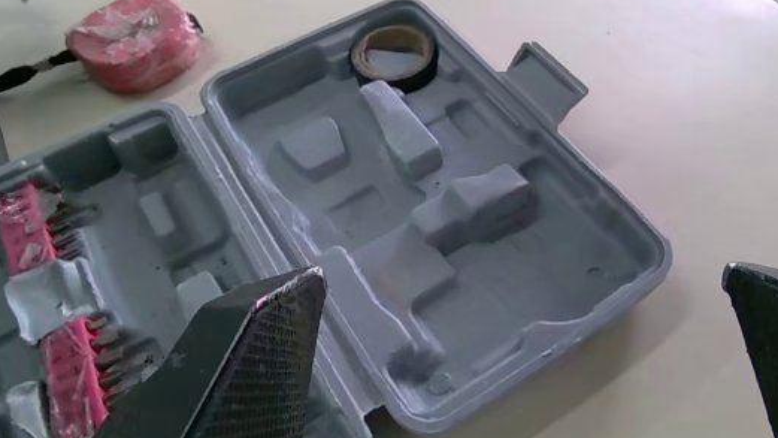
Operator: Please compare the tool case and the tape roll near <406, 41> and say which is nearer to the camera.
Robot: the tool case
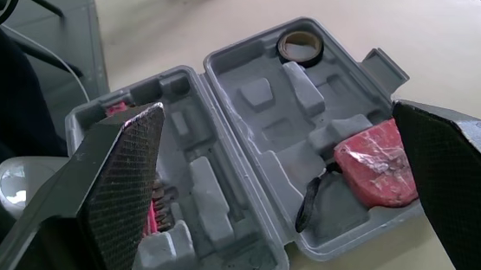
Operator: Please compare the tool case and the tape roll and say which is nearer to the camera.
Robot: the tool case
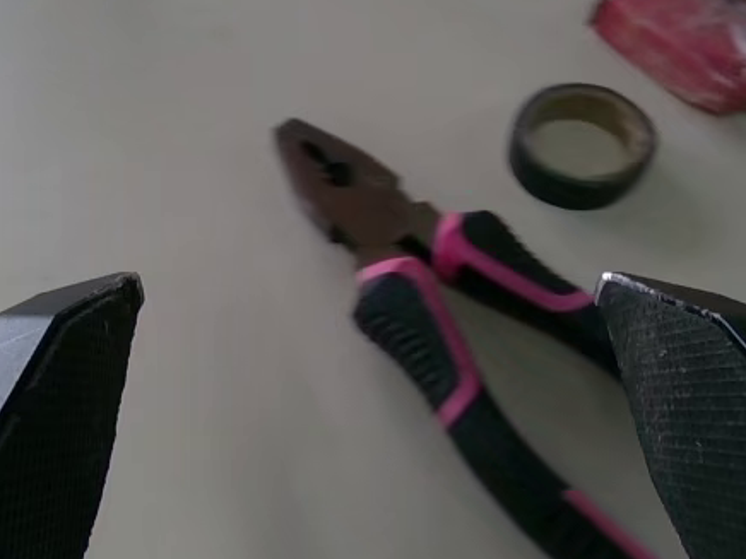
Operator: Please compare the black tape roll and the pliers near <404, 243> and say which is nearer to the camera.
Robot: the pliers
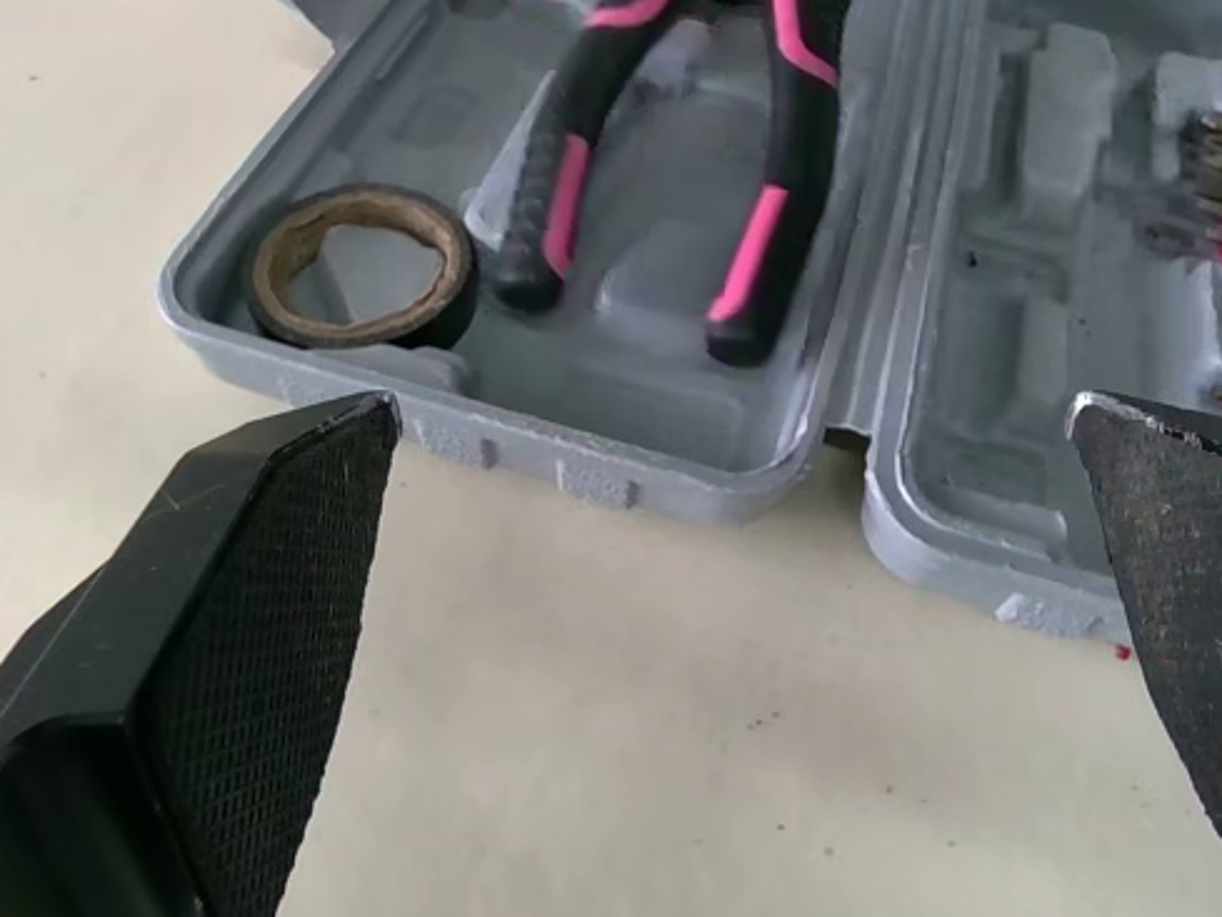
Operator: Please compare the grey plastic tool case and the tape roll and say which is nearer to the camera.
Robot: the tape roll
